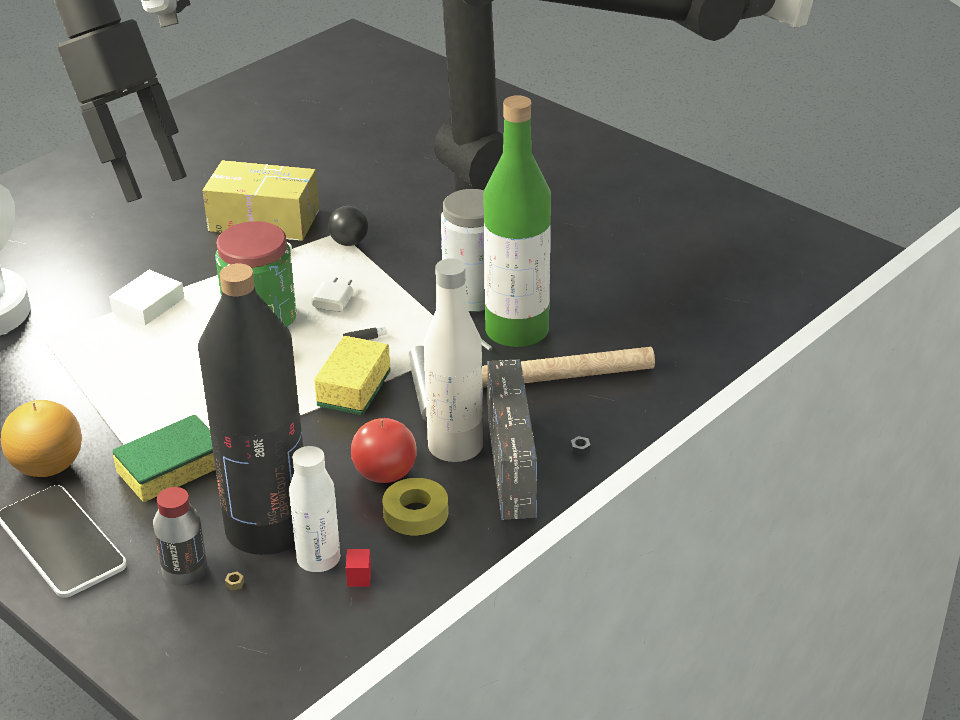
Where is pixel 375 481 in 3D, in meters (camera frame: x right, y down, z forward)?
(-0.109, 0.127, 1.680)

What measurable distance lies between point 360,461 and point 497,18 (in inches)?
117.53

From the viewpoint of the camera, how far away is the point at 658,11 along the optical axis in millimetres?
1983

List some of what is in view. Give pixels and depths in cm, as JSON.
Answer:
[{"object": "bottle", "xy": [179, 538], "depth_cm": 154.3}, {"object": "phone", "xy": [61, 541], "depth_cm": 162.0}]

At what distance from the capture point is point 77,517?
164.9cm

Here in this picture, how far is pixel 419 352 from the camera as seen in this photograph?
183.4 centimetres

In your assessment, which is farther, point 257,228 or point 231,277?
point 257,228

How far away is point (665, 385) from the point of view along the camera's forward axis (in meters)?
1.825

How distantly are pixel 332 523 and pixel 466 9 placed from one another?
65.3cm

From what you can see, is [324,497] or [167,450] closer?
[324,497]

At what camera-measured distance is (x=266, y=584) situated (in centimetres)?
158.0

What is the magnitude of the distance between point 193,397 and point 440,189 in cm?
52.6

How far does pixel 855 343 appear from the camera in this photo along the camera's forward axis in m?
1.652

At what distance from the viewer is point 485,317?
1903 millimetres

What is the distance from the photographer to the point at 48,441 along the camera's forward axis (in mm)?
1667

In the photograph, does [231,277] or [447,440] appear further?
[447,440]

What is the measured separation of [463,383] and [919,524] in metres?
0.719

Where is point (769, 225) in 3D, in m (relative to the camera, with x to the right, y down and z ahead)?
(0.377, -0.175, 2.093)
